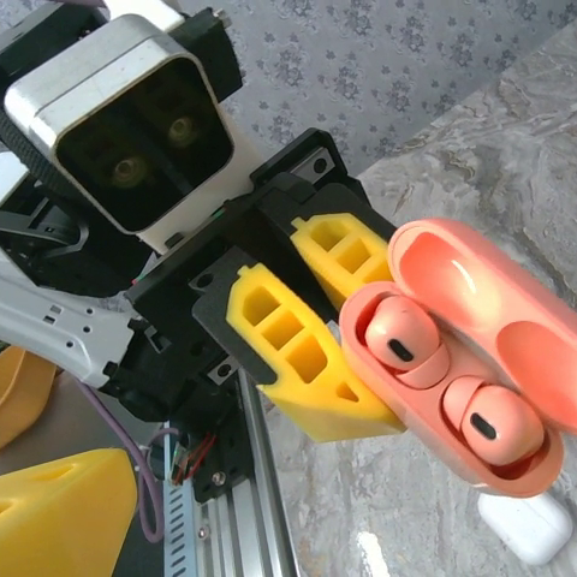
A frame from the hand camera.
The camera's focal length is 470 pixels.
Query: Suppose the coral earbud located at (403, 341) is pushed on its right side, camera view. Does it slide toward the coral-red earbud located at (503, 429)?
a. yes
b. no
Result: b
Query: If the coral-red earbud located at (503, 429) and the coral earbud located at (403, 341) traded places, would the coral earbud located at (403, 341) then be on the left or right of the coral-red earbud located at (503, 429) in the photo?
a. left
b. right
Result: b
